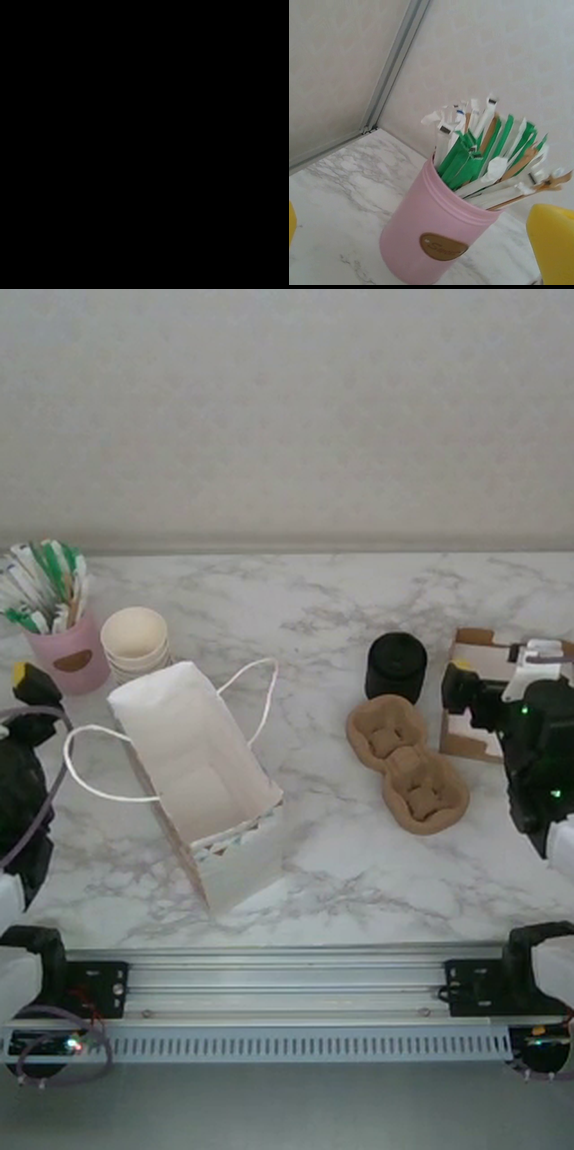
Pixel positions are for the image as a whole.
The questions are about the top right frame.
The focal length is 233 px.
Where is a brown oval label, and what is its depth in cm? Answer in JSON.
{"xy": [444, 245], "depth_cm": 25.4}
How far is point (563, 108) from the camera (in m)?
0.449
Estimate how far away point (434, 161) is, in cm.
25.3
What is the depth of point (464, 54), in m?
0.497
